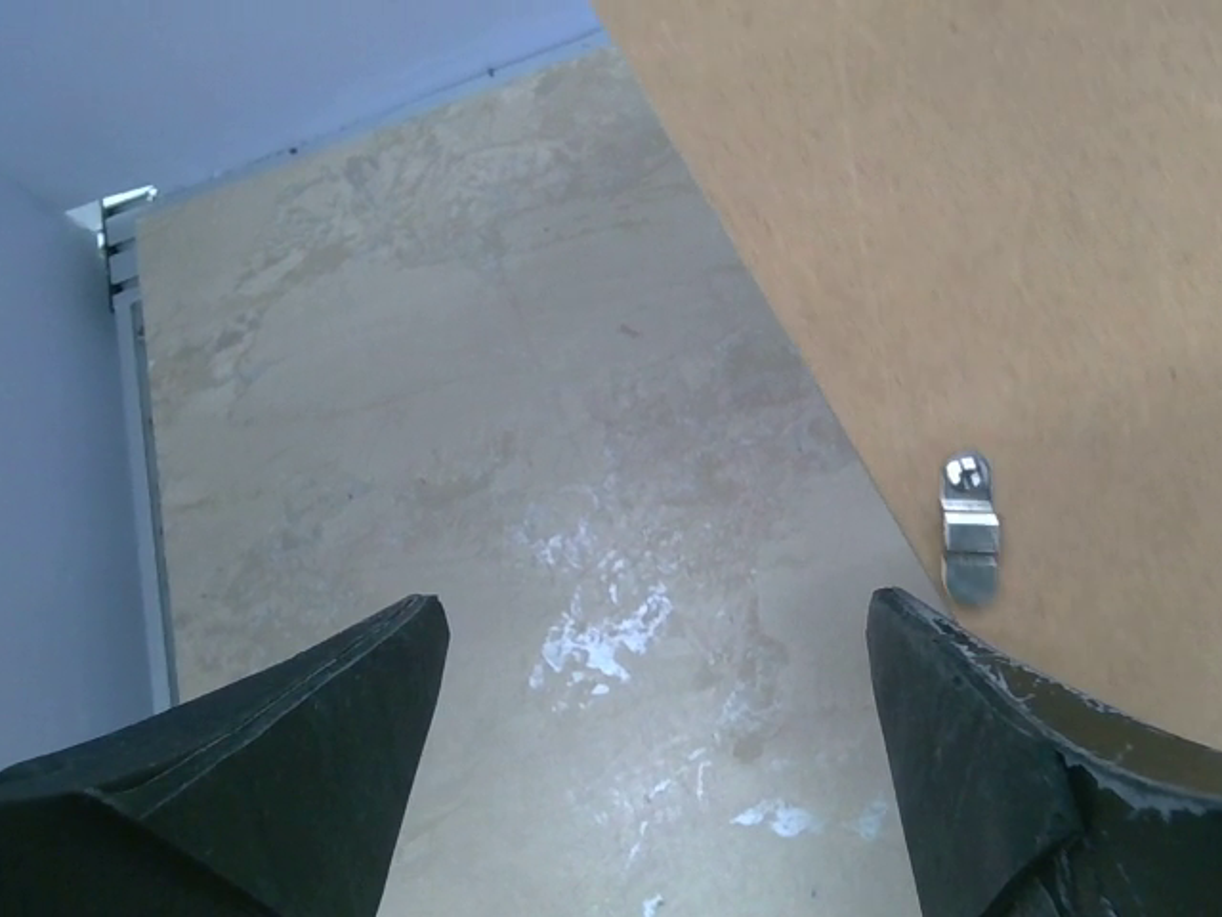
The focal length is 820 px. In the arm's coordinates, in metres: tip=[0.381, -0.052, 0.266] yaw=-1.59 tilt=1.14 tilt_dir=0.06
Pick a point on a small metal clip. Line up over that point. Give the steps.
Small metal clip: at (965, 514)
Where the gripper would land: (764, 680)
Gap right in the image ≈ 0.051 m
Gap up in the image ≈ 0.010 m
Image right, in the arm's axes = (cos(yaw), sin(yaw)) = (cos(-1.59), sin(-1.59)) = (-0.019, -1.000)
Image up, in the arm's axes = (-sin(yaw), cos(yaw)) = (1.000, -0.019)
Move = gap right × image right + gap up × image up = 0.051 × (-0.019, -1.000) + 0.010 × (1.000, -0.019) = (0.009, -0.051) m
Goal = tip + move = (0.381, -0.052) + (0.009, -0.051) = (0.390, -0.103) m
Distance to move = √(0.009² + (-0.051)²) = 0.052 m
Lined up already (within 0.02 m)? 0.052 ≥ 0.02, so no
